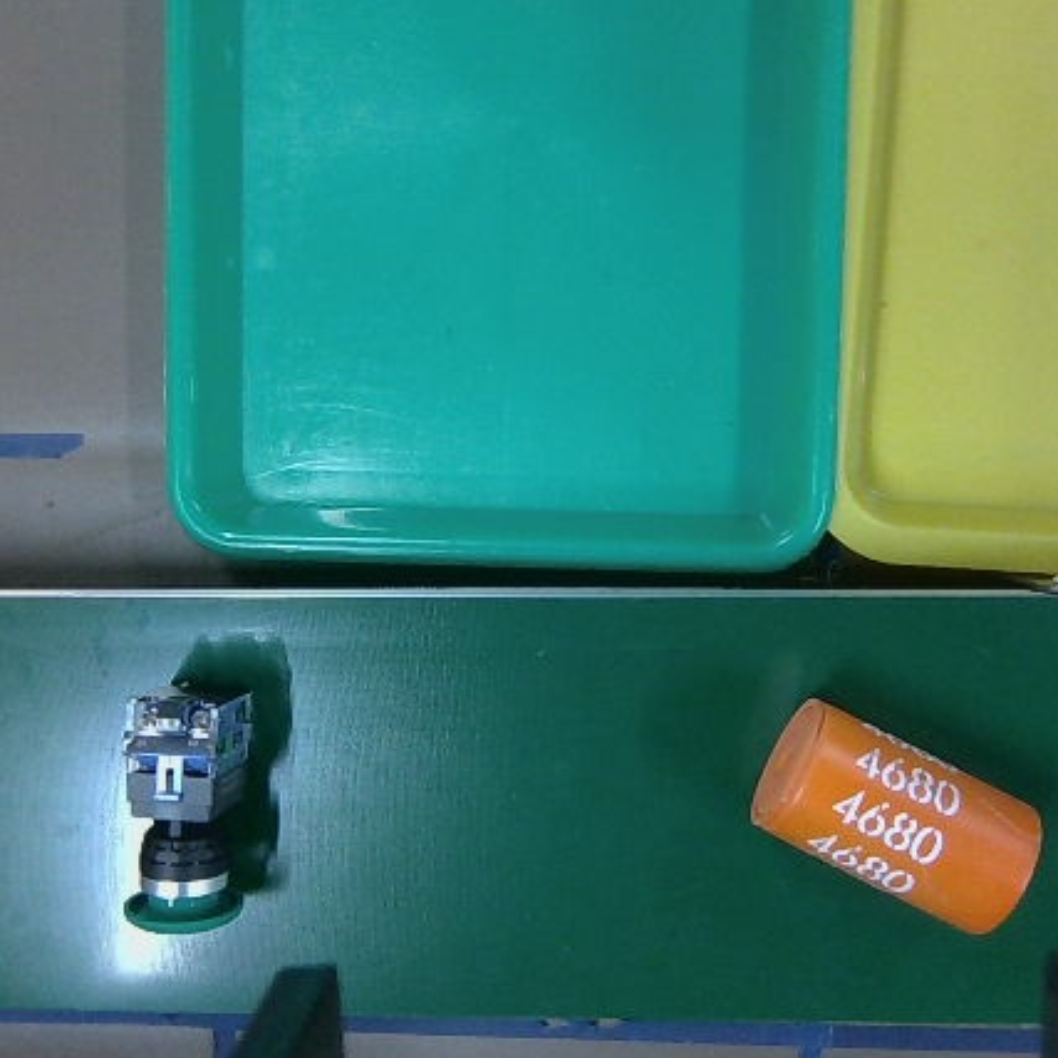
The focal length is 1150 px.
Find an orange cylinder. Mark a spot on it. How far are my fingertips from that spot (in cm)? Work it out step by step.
Where the fingertips would meet: at (684, 984), depth ≈ 16.0 cm
Orange cylinder: at (900, 818), depth ≈ 36.4 cm
Ahead = object depth - fingertip depth = 36.4 - 16.0 = 20.4 cm
Right of the fingertips ≈ 8.3 cm
Down from the fingertips ≈ 2.1 cm
Total distance = sqrt(ahead^2 + right^2 + down^2) = sqrt(20.4^2 + 8.3^2 + 2.1^2) = 22.1 cm
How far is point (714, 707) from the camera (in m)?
0.393
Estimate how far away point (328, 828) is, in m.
0.402
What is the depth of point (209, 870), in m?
0.387
